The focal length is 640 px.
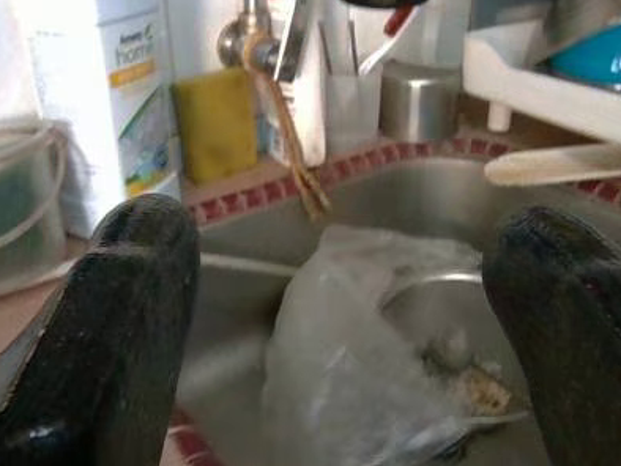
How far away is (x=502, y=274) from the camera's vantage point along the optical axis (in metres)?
0.100

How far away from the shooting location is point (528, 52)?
0.650m

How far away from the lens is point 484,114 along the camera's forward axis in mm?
653

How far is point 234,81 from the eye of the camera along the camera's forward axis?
1.737ft

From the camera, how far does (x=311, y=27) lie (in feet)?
1.665

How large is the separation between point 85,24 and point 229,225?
19.9cm

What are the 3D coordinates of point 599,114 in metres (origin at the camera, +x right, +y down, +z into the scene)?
(0.236, -0.098, 0.514)

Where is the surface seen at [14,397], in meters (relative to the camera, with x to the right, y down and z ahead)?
(-0.027, 0.015, 0.059)

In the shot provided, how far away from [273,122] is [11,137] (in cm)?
22.1

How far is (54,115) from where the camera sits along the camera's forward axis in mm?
418

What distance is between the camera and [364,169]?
592mm

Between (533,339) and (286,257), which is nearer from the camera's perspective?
(533,339)

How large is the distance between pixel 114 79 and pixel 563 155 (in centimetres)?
38.8

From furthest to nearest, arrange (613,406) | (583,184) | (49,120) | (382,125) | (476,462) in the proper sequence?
(382,125)
(583,184)
(476,462)
(49,120)
(613,406)

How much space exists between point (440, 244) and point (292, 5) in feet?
0.789

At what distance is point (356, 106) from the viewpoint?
582mm

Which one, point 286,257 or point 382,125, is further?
point 382,125
